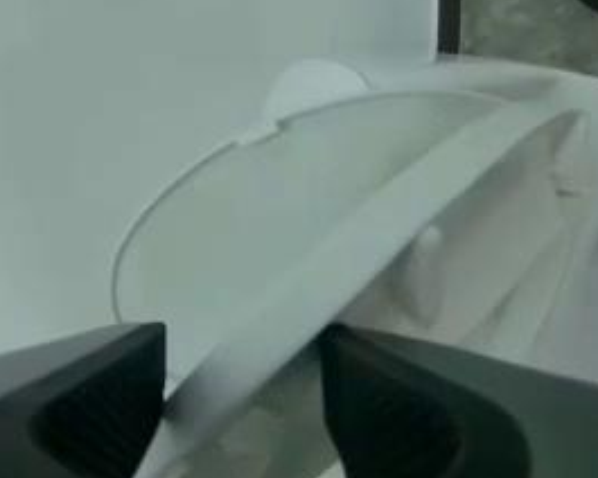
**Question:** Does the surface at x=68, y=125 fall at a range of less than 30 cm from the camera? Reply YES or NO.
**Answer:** NO

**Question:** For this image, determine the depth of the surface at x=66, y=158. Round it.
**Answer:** I'd estimate 43 cm.

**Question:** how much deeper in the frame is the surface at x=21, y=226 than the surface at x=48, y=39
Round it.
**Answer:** The gap is 10 cm.

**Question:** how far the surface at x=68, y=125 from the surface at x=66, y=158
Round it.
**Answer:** 5 cm or so.

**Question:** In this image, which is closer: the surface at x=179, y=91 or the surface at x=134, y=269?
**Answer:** It's the surface at x=134, y=269.

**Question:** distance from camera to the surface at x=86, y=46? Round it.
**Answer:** That's 37 cm.

